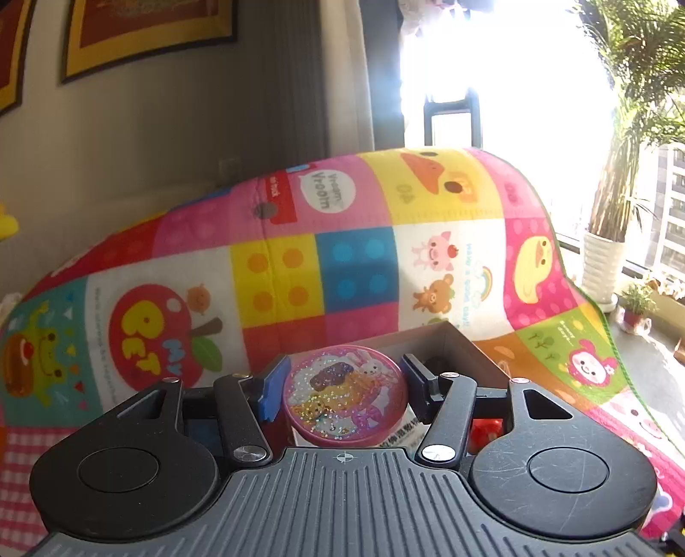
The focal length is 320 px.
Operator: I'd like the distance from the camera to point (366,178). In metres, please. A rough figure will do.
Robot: 0.43 metres.
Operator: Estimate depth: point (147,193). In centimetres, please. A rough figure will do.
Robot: 96 centimetres.
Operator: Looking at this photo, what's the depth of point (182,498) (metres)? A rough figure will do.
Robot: 0.04 metres.
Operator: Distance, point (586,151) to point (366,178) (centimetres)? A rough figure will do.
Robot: 202 centimetres.
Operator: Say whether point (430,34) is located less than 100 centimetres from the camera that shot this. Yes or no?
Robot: No.
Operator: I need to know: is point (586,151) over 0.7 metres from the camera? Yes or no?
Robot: Yes.
